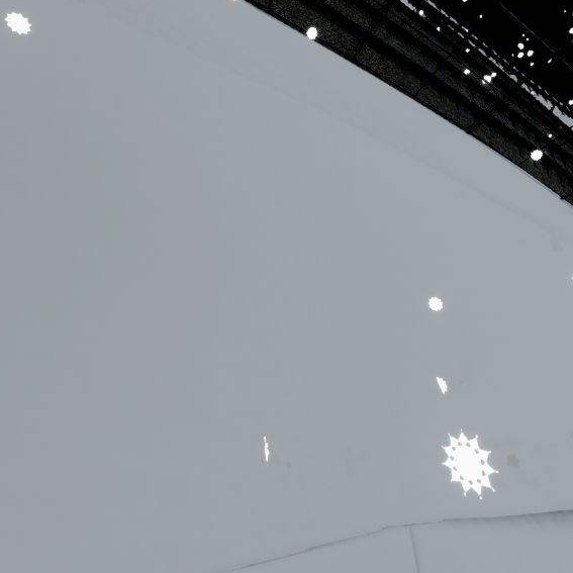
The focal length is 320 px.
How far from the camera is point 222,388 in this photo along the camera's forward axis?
2.26m

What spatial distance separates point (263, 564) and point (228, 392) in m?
0.95

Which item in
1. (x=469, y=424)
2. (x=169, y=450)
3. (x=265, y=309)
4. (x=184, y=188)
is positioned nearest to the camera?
(x=169, y=450)

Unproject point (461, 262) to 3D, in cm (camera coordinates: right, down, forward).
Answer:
(249, -36, 463)

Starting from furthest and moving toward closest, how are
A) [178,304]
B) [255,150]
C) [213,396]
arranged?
[255,150]
[178,304]
[213,396]

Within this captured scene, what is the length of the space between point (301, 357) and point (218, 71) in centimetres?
372

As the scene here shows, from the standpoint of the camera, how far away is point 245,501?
2030 millimetres

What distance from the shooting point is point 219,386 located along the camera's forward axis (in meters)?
2.26

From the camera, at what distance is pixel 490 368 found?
12.5 ft

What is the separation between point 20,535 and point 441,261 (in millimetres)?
4619

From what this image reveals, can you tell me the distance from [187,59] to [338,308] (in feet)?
11.5

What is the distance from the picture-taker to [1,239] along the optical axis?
202 cm

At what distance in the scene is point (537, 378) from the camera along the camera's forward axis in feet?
13.6

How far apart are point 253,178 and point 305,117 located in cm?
175

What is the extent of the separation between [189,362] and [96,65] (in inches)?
121

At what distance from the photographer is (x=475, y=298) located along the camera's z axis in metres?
4.36

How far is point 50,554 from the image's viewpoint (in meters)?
1.55

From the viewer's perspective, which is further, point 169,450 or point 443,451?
point 443,451

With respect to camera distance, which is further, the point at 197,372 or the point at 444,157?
the point at 444,157

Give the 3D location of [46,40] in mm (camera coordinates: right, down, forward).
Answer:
(-2250, -2309, 2906)

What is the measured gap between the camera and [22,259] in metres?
2.03

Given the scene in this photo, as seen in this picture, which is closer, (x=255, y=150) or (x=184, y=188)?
(x=184, y=188)

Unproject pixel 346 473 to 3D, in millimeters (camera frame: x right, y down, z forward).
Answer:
(428, 1341, 2401)
